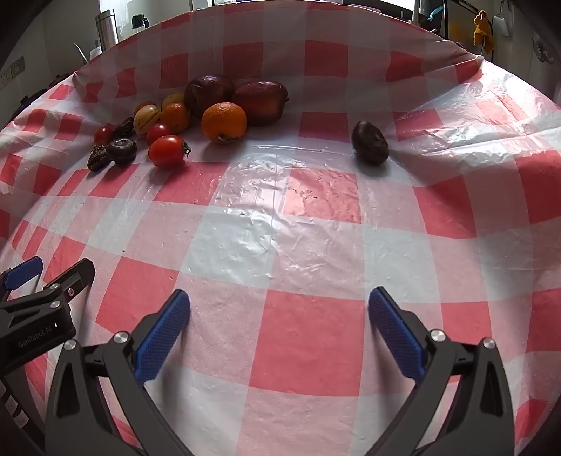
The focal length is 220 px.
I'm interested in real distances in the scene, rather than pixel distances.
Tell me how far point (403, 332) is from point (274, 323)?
65 millimetres

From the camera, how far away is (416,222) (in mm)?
144

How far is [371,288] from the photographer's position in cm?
11.6

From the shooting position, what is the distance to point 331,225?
5.68 inches

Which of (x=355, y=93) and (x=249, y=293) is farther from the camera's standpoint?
(x=355, y=93)

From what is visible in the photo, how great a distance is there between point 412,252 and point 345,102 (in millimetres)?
200

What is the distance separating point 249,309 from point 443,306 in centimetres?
12.3

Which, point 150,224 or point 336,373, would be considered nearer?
point 336,373

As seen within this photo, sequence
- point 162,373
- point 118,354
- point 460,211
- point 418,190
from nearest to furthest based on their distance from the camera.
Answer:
1. point 118,354
2. point 162,373
3. point 460,211
4. point 418,190

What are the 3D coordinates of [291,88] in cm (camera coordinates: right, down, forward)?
(1.5, -18.1, 23.4)

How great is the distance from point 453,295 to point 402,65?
27.3cm

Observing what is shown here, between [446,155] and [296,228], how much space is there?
155 mm

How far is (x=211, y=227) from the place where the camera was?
0.144 m

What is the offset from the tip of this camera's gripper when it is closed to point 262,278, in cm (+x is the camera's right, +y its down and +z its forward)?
(-1.1, -0.9, -0.7)

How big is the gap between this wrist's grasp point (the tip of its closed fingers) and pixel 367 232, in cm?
6.9

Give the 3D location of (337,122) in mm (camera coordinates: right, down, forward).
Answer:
(68, -126, 226)

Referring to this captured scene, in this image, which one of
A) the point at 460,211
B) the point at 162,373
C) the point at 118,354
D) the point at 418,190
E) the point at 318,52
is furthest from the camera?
the point at 318,52

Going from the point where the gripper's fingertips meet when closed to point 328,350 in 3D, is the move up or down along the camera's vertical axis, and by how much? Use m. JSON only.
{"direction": "down", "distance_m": 0.025}

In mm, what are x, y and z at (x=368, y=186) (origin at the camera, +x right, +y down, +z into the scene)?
(74, -37, 168)

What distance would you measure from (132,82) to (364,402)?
48.0cm

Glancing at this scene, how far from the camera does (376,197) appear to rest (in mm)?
160

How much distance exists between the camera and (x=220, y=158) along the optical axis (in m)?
0.194

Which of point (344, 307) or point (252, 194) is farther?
point (252, 194)

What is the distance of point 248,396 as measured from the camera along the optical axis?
8.2cm

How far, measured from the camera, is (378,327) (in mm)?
95

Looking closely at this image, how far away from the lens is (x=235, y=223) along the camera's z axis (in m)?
0.146

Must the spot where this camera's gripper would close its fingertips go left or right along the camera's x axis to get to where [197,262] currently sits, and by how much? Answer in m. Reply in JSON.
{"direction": "left", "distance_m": 0.053}
